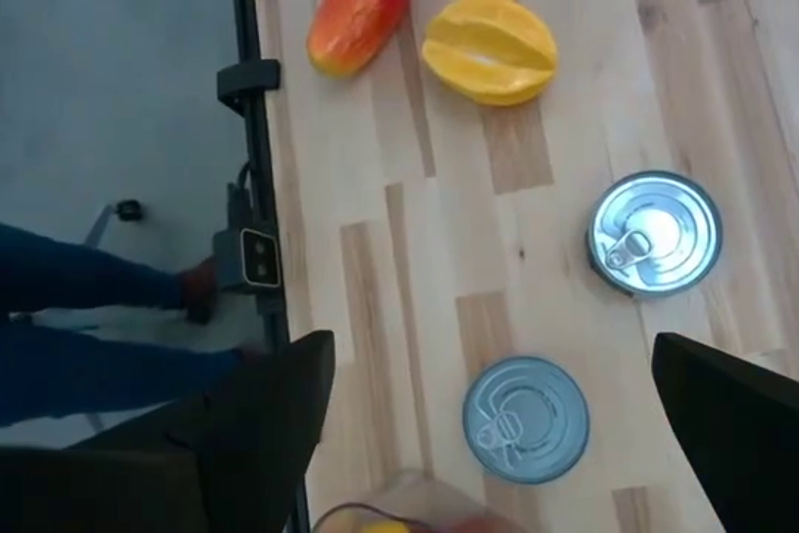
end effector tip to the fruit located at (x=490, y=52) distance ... 29 centimeters
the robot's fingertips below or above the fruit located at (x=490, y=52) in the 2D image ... below
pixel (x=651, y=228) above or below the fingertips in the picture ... above
